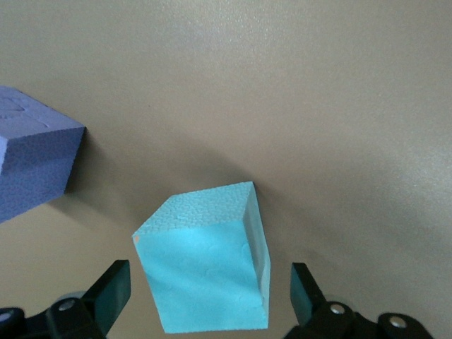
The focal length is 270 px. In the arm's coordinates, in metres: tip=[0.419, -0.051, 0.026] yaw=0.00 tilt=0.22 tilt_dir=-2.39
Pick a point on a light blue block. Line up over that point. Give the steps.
Light blue block: at (201, 246)
Where the gripper would land: (211, 276)
Offset right in the picture ≈ 0.002 m
Offset up in the picture ≈ 0.032 m
Picture right, in the arm's axes = (cos(yaw), sin(yaw)) = (cos(0.00), sin(0.00)) = (1.000, 0.000)
Picture up, in the arm's axes = (-sin(yaw), cos(yaw)) = (0.000, 1.000)
Move = offset right × picture right + offset up × picture up = 0.002 × (1.000, 0.000) + 0.032 × (0.000, 1.000) = (0.002, 0.032) m
Goal = tip + move = (0.419, -0.051) + (0.002, 0.032) = (0.421, -0.019) m
Length of the move = √(0.002² + 0.032²) = 0.032 m
Lined up to begin with (within 0.02 m)? 0.032 ≥ 0.02, so no
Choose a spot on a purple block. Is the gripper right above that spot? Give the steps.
Purple block: at (39, 139)
Where the gripper would land: (211, 276)
Offset right in the picture ≈ -0.097 m
Offset up in the picture ≈ 0.083 m
Picture right, in the arm's axes = (cos(yaw), sin(yaw)) = (cos(0.00), sin(0.00)) = (1.000, 0.000)
Picture up, in the arm's axes = (-sin(yaw), cos(yaw)) = (0.000, 1.000)
Move = offset right × picture right + offset up × picture up = -0.097 × (1.000, 0.000) + 0.083 × (0.000, 1.000) = (-0.097, 0.083) m
Goal = tip + move = (0.419, -0.051) + (-0.097, 0.083) = (0.322, 0.032) m
Length of the move = √((-0.097)² + 0.083²) = 0.128 m
Lined up (within 0.02 m)? 0.128 ≥ 0.02, so no
